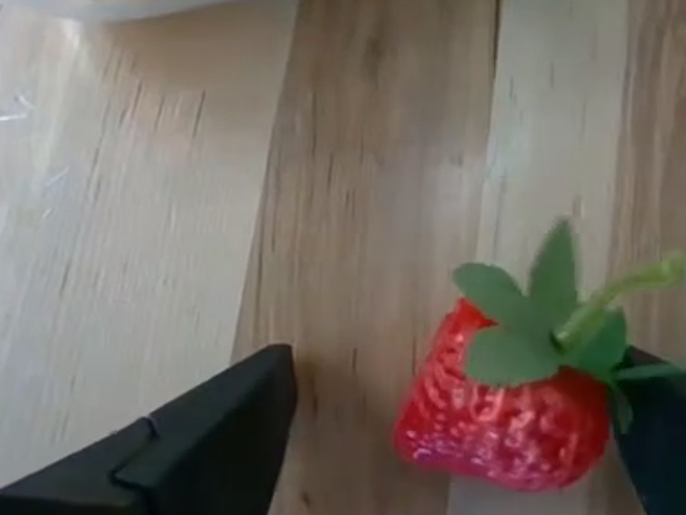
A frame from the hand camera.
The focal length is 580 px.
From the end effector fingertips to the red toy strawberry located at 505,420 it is 24 millimeters.
